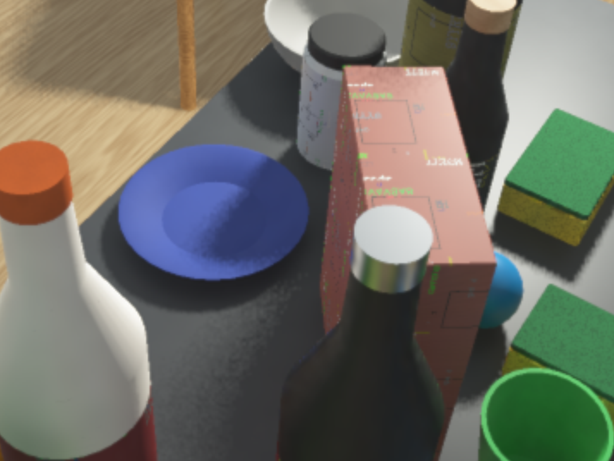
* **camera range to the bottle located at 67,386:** 43.9 centimetres
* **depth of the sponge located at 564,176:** 79.0 centimetres
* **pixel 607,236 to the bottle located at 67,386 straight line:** 50.6 centimetres
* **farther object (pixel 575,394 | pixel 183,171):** pixel 183,171
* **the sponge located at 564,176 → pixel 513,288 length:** 14.5 centimetres
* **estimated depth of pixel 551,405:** 61.5 centimetres
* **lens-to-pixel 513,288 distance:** 69.2 centimetres
